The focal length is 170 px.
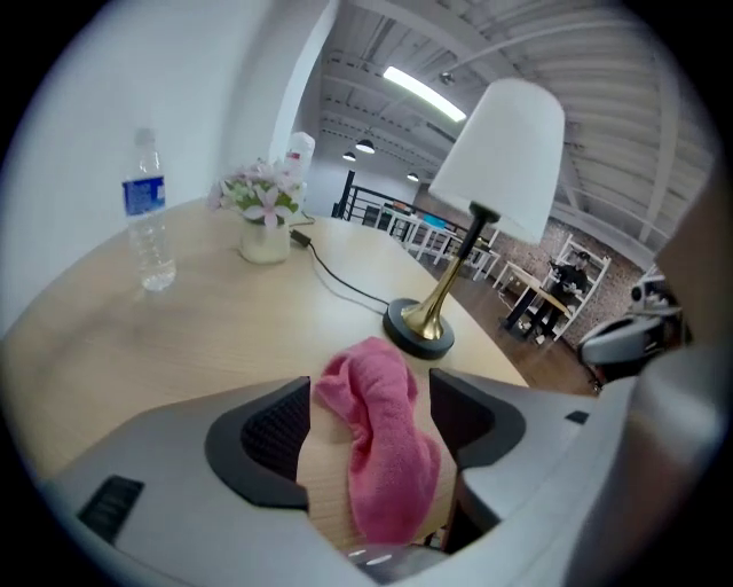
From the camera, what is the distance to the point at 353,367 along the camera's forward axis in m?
0.168

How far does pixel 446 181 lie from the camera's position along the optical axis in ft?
0.542

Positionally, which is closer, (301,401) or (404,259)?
(301,401)

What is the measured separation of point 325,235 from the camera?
584 millimetres

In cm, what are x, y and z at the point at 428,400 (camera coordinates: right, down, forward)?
(7.7, 14.0, 18.8)

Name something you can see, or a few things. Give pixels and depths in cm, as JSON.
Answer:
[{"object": "cloth", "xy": [384, 448], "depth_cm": 11.2}]

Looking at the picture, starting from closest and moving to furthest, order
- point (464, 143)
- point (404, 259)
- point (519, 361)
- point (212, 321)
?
point (464, 143)
point (212, 321)
point (404, 259)
point (519, 361)

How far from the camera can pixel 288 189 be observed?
259 millimetres

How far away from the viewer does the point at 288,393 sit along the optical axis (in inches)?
3.11

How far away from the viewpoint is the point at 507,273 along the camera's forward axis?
3.727m

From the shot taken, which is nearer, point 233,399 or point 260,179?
point 233,399

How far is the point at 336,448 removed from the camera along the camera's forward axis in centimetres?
11.9

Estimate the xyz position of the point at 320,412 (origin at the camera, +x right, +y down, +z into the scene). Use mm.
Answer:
(-46, 120, 144)

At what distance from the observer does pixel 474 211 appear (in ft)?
0.641

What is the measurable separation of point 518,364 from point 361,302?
2307 millimetres

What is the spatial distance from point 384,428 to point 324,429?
0.056 meters

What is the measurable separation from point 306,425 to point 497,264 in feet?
18.588

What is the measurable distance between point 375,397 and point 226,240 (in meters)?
0.466
